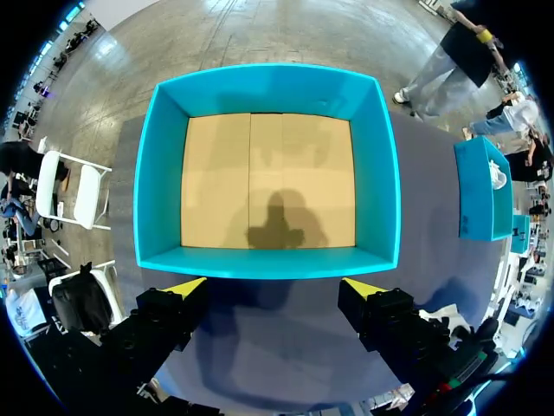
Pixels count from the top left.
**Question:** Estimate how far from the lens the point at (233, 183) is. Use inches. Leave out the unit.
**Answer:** 13.4

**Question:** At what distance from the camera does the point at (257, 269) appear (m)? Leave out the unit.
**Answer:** 0.218

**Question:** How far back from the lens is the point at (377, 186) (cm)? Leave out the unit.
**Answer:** 25.6

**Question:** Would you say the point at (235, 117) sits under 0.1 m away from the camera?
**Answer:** nope

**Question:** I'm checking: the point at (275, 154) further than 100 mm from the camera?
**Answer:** yep

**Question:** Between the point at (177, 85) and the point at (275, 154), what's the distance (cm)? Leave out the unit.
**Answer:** 23.2

